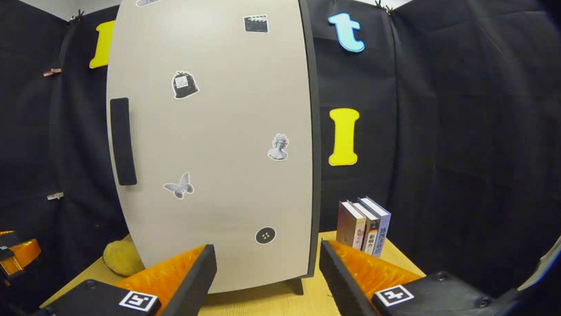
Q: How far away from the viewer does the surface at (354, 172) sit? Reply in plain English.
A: In camera coordinates, the surface at (354, 172) has a depth of 104.2cm.
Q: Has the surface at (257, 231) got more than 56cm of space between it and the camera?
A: nope
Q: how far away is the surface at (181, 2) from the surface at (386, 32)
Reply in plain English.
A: The 3D distance between the surface at (386, 32) and the surface at (181, 2) comes to 113.3cm.
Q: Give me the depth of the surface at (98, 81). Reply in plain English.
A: The surface at (98, 81) lies at roughly 65.2cm from the camera.
